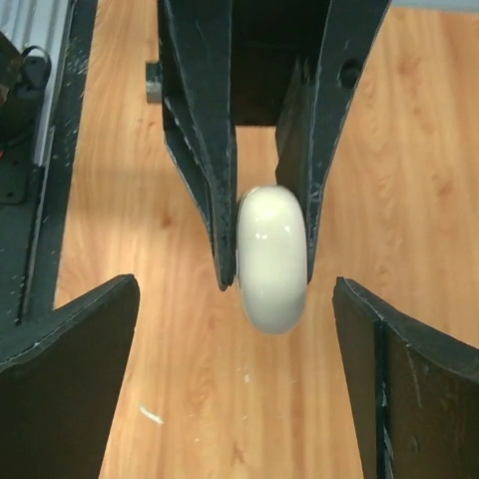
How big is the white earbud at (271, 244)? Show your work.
True span ≈ 5.0 cm
Endpoints: (271, 186), (271, 332)
Span in pixels = 332 - 186 = 146 px
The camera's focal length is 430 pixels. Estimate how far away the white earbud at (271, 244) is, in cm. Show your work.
Depth = focal length × true span / span in pixels = 430 × 5.0 / 146 = 14.7 cm
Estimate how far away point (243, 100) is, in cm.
18.1
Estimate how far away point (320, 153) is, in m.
0.148
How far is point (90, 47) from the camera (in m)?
0.564
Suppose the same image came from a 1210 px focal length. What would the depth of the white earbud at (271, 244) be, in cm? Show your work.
Depth = focal length × true span / span in pixels = 1210 × 5.0 / 146 = 41.4 cm
